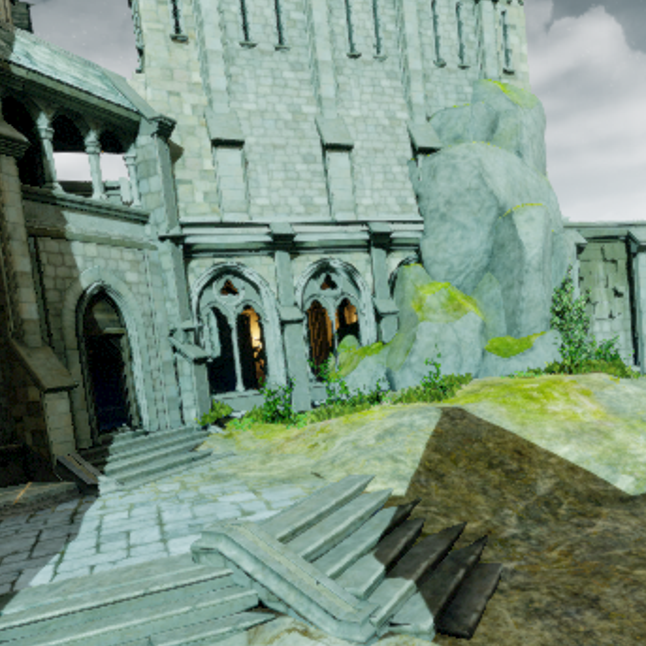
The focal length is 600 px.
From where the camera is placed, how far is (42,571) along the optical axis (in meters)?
8.27

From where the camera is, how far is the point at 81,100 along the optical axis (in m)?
16.5

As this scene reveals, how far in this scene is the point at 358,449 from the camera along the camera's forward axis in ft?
42.4

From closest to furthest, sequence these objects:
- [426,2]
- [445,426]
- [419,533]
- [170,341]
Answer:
1. [419,533]
2. [445,426]
3. [170,341]
4. [426,2]

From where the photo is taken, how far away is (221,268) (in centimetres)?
1902

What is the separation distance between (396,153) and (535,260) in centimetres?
602

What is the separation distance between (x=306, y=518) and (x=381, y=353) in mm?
10916

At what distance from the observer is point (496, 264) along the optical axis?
64.4 ft

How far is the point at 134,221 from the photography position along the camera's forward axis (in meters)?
17.8

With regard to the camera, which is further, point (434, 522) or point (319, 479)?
point (319, 479)

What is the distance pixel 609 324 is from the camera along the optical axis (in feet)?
74.5

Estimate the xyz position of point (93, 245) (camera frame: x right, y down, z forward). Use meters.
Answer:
(-5.55, -1.79, 16.14)

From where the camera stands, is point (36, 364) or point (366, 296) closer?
point (36, 364)

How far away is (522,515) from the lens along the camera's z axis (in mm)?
9991

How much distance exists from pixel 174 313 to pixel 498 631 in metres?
13.3

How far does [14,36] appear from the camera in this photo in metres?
16.2

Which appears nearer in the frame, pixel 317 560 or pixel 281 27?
pixel 317 560

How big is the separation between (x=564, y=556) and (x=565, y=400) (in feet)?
21.1

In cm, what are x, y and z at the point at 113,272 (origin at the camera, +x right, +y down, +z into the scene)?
(-523, -119, 1660)

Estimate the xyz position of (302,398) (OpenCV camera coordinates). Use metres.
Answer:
(-0.55, 2.41, 18.79)

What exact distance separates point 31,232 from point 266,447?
7.25 m

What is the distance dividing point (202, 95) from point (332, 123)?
394cm

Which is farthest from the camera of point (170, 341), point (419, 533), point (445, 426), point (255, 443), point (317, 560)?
point (170, 341)
